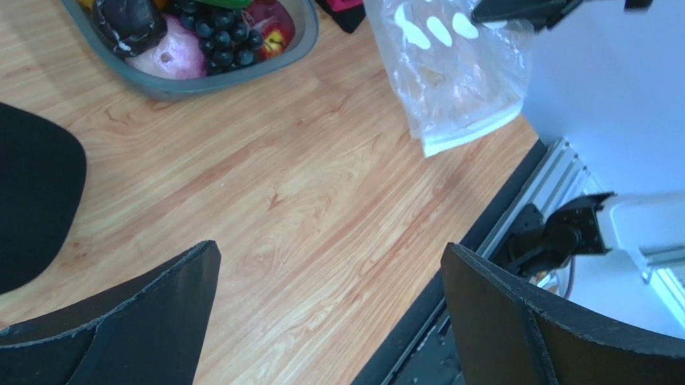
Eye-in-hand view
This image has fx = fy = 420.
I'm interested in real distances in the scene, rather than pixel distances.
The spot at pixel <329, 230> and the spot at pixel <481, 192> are 280 mm apart.
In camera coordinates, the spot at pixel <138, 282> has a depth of 98 mm.
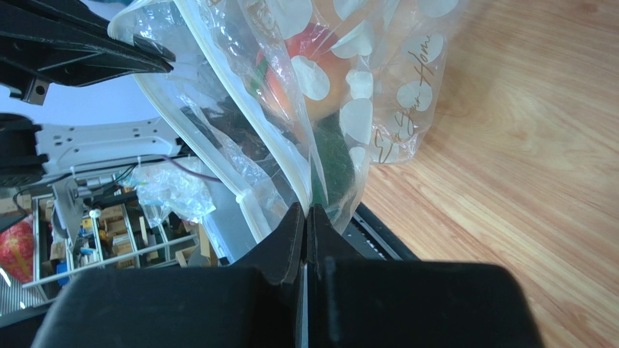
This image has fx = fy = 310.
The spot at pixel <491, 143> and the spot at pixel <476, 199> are 53 mm apart.
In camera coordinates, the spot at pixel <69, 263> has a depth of 3952 mm.
